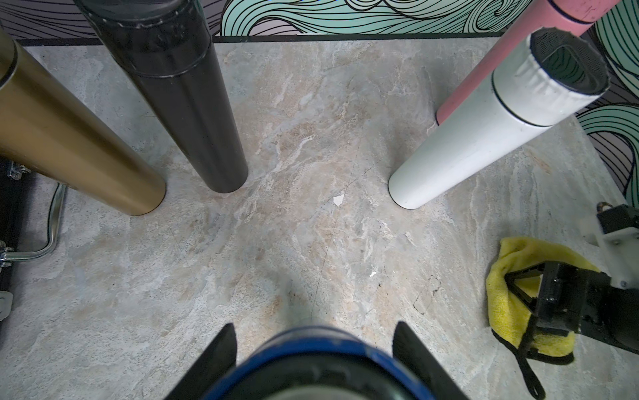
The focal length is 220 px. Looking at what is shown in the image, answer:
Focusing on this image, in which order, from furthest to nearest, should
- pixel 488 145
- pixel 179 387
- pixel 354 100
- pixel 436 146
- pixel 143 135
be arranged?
1. pixel 354 100
2. pixel 143 135
3. pixel 436 146
4. pixel 488 145
5. pixel 179 387

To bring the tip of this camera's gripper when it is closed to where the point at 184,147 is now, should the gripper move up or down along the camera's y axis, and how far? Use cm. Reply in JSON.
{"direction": "up", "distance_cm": 10.2}

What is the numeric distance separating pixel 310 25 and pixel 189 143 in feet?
1.282

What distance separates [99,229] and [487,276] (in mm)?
550

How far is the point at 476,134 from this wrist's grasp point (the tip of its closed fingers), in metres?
0.213

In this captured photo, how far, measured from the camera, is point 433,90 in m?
0.444

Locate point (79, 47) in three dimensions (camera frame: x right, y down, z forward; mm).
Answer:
(-385, -240, 364)

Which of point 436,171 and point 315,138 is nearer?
point 436,171

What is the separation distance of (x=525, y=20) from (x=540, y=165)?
276 mm

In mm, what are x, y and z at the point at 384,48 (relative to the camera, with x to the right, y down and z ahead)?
(144, -301, 461)

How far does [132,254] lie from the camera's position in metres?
0.285

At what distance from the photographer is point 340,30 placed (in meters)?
0.475

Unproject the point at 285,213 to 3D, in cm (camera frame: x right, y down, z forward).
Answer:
(-4.4, 1.4, 32.8)

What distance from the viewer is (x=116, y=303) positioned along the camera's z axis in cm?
26.8

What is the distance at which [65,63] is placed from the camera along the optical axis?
0.352 m

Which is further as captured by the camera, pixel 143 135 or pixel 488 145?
pixel 143 135

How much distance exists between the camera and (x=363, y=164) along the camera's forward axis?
1.218ft

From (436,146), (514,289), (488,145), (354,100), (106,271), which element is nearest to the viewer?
(488,145)

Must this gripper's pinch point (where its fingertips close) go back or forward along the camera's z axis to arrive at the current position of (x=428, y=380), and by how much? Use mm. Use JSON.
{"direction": "back", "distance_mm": 29}

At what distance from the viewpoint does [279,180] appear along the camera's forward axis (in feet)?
1.122

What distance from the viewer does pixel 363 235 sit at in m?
0.335

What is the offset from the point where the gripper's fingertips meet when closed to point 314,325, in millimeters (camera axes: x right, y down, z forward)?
(-1, 96, 193)

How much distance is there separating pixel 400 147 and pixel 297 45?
0.879 feet

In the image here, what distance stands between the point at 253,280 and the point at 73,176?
202mm

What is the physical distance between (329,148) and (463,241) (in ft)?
0.838

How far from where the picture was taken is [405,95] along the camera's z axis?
1.411 feet

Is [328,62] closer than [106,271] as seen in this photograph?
No
